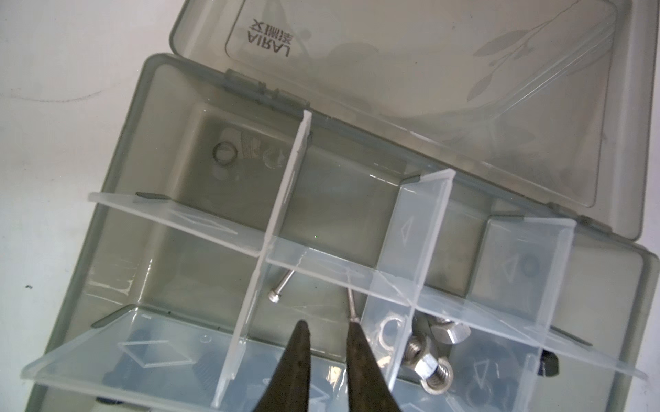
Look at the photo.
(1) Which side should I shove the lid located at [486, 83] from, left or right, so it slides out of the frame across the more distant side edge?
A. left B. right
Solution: B.
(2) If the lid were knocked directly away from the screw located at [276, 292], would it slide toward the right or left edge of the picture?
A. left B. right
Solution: B.
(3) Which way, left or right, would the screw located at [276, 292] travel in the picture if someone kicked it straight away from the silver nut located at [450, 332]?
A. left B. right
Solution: A.
